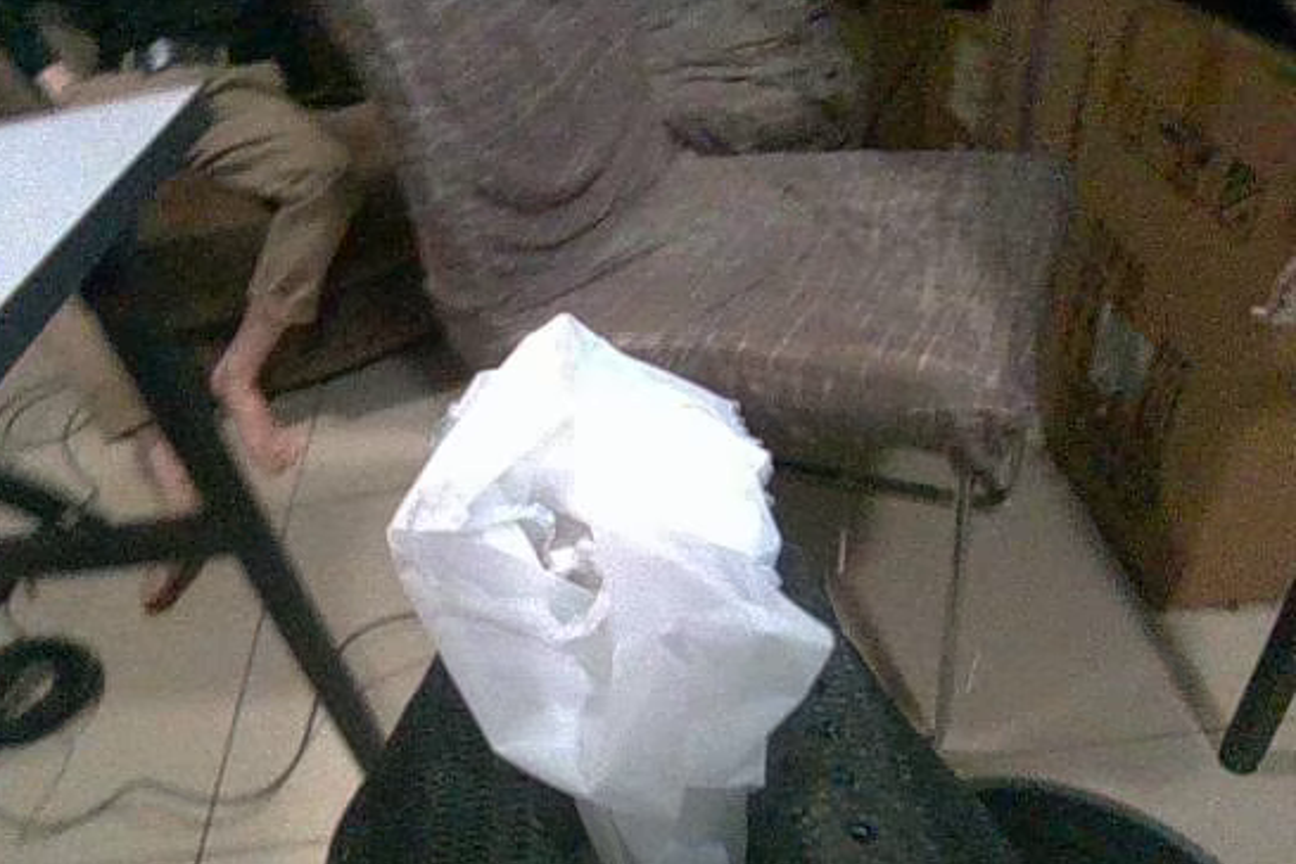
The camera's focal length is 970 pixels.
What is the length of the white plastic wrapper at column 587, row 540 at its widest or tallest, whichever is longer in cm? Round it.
Roughly 4 cm.
